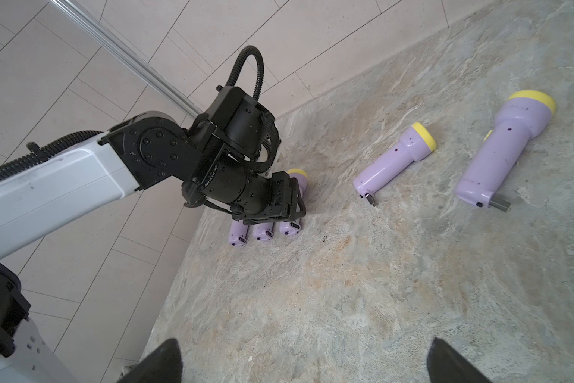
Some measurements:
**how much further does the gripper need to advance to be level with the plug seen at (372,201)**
About 0.284 metres.

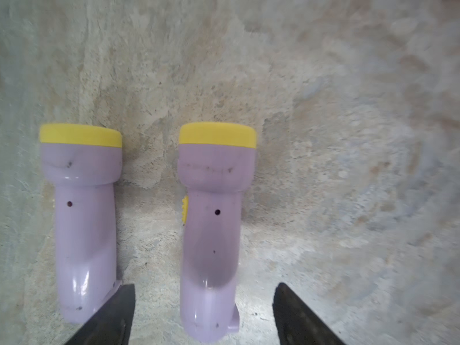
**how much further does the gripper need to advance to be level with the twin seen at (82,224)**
About 0.034 metres.

